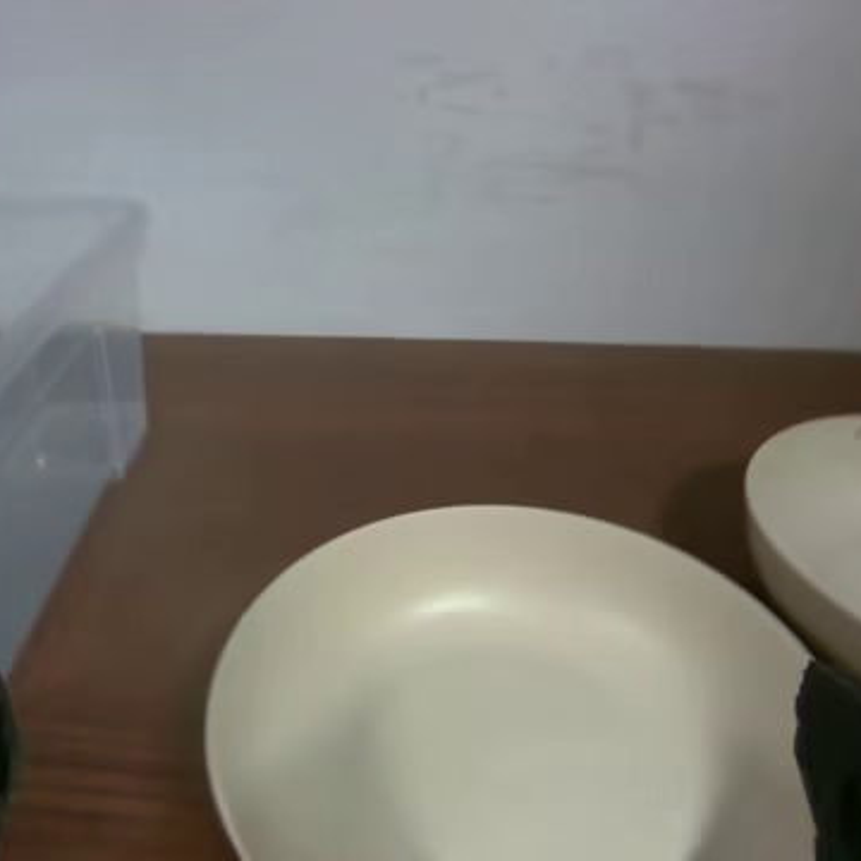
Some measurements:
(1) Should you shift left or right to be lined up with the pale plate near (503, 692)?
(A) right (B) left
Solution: A
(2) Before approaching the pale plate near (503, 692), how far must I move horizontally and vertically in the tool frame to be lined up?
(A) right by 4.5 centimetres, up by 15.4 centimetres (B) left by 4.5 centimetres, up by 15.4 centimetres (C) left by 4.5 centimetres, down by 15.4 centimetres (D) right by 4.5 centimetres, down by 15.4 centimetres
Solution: D
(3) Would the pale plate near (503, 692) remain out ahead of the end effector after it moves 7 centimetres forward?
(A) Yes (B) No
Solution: A
